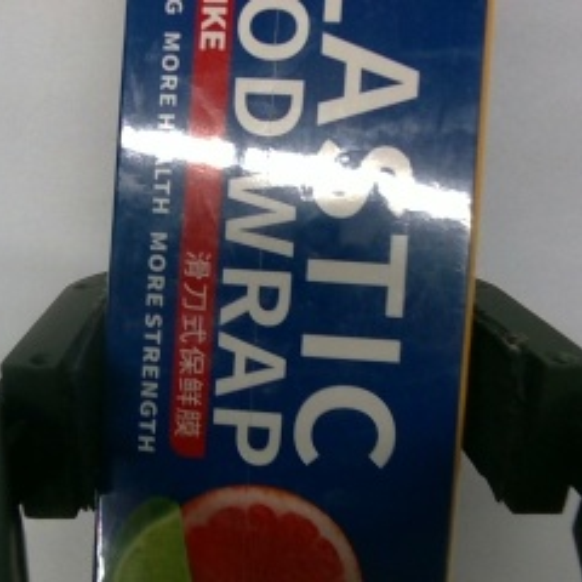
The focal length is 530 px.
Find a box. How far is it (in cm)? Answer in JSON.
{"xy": [304, 243], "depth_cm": 7.1}
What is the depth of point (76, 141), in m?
0.127
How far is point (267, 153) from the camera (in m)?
0.072
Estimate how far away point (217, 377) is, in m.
0.072
